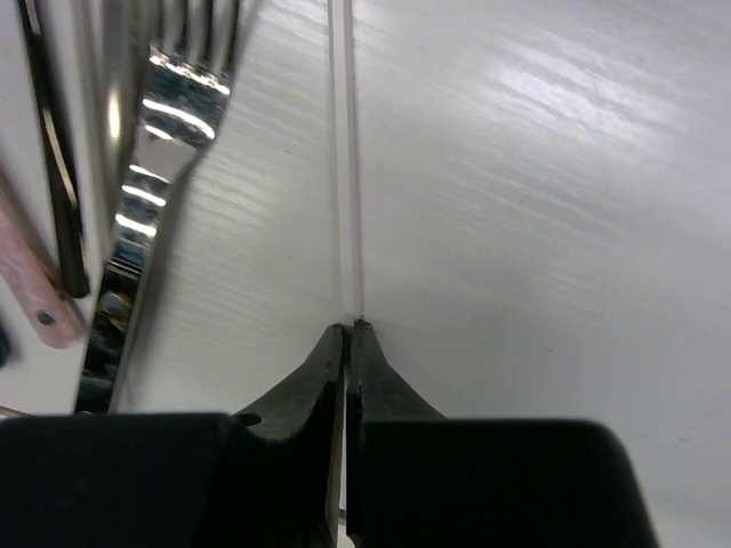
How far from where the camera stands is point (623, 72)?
0.389ft

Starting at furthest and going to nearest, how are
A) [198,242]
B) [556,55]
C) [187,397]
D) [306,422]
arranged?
1. [187,397]
2. [198,242]
3. [556,55]
4. [306,422]

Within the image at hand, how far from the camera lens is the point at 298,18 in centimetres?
11.6

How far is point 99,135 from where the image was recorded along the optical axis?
127 millimetres

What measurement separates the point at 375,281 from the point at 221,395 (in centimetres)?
7.0

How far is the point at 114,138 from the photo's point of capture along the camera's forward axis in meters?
0.13

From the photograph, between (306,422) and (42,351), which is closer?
(306,422)

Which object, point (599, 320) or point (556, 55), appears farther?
point (599, 320)

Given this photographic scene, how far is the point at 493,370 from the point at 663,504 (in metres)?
0.09

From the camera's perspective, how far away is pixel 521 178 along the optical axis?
130mm

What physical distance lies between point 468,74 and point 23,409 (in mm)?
189

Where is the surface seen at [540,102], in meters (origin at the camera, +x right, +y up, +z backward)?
(0.047, 0.048, -0.122)

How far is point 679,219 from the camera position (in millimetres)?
132

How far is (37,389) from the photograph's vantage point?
160 millimetres

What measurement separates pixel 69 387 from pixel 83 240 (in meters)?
0.06

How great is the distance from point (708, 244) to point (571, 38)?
0.07m

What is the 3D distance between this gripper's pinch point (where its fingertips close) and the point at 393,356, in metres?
0.02

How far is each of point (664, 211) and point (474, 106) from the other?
6.5 cm

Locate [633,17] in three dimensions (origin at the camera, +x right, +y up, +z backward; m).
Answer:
(0.068, 0.066, -0.114)

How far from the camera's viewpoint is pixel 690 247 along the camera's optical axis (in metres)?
0.14

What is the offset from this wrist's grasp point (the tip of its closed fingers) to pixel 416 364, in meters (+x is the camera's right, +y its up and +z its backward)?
(0.022, -0.010, -0.004)

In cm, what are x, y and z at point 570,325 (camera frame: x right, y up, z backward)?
(6.6, -1.6, -14.6)

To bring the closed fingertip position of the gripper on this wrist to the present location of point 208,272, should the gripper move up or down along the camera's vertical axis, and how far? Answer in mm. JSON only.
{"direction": "up", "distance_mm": 21}

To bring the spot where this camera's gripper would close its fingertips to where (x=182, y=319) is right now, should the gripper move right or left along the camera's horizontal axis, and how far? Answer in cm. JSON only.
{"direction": "left", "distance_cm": 5.6}

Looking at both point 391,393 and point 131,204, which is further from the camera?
point 131,204

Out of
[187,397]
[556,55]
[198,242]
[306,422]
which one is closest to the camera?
[306,422]

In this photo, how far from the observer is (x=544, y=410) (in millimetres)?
158
